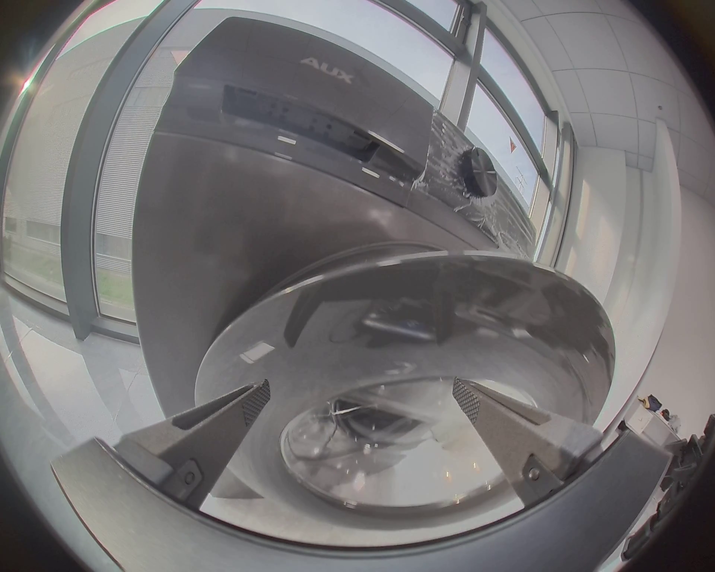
Of the spot at 499,197 and the spot at 268,248, the shallower in depth is the spot at 268,248.
The vector from the spot at 499,197 to the spot at 192,200 has a length of 0.341 m.
The spot at 192,200 sits 0.102 m from the camera.
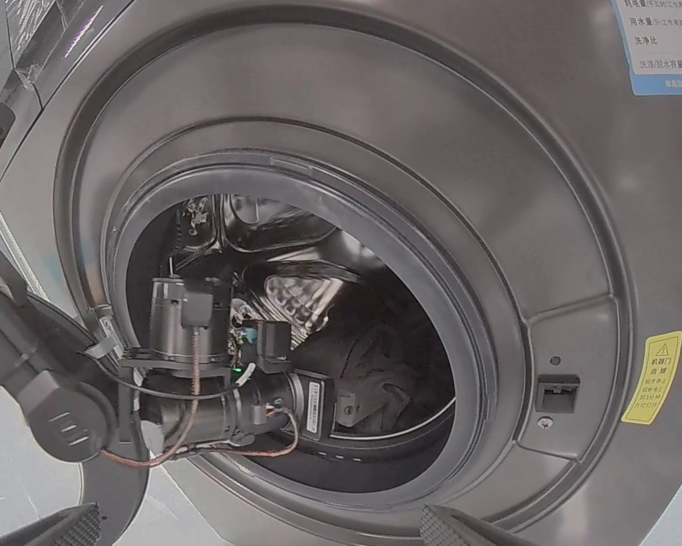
Of the spot at 16,132 and the spot at 349,69, the shallower in depth is the spot at 349,69.
The vector from the spot at 2,403 to the spot at 460,487 has a length of 0.424 m.
The spot at 509,273 sits 0.156 m from the camera.
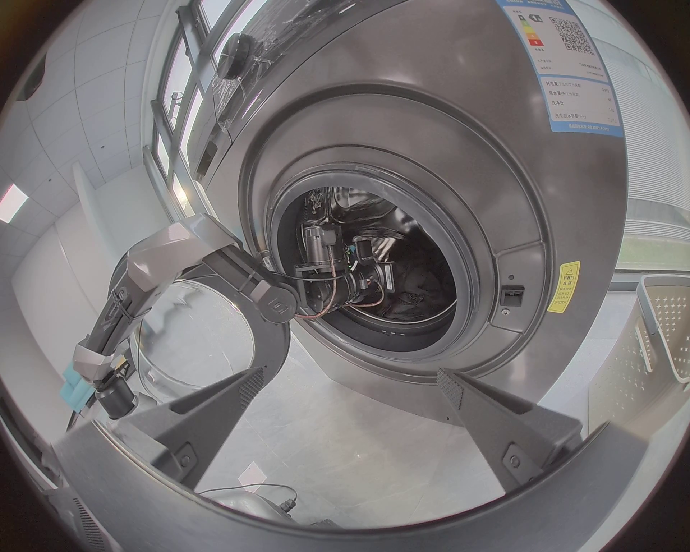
Of the spot at 252,113 and the spot at 405,373, the shallower in depth is the spot at 252,113.
The vector from the spot at 455,204 to the spot at 392,445 has a length of 0.584 m.
The spot at 330,435 sits 0.472 m from the camera.
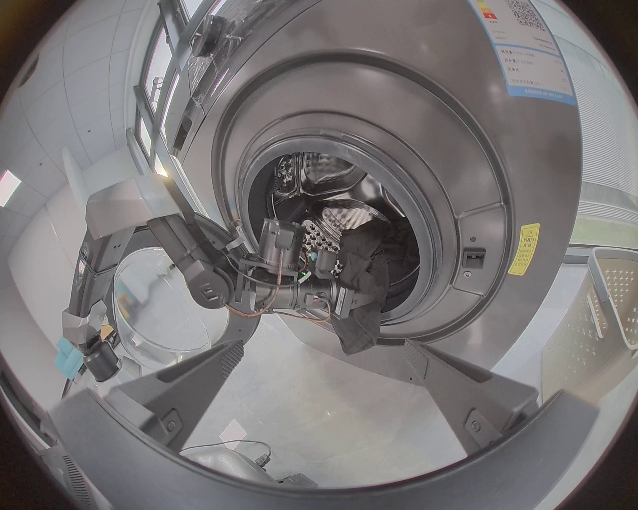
Of the spot at 233,135 and the spot at 235,233, the shallower in depth is the spot at 233,135.
The vector from the spot at 437,263 to the spot at 265,114 has a length of 0.244 m.
The spot at 267,193 sits 0.285 m from the camera.
